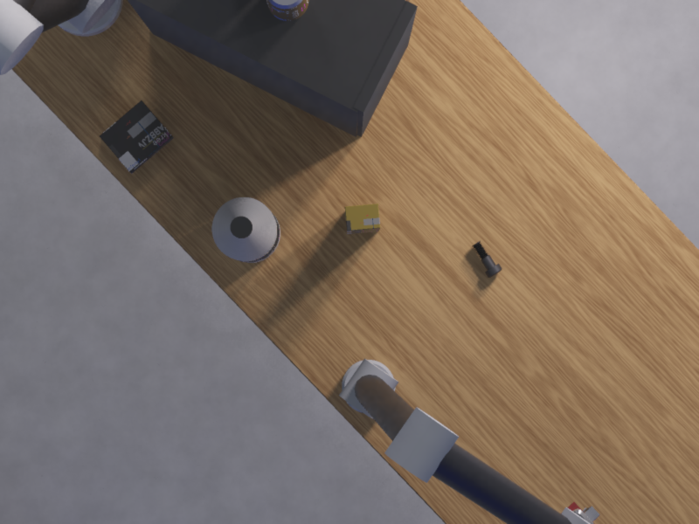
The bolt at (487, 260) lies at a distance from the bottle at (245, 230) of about 0.45 m.
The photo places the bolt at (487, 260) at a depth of 3.44 m.
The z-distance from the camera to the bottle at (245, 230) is 3.15 m.
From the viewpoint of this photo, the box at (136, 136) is 3.44 m away.
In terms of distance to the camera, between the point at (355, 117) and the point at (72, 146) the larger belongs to the point at (72, 146).
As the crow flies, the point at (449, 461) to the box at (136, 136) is 0.95 m.
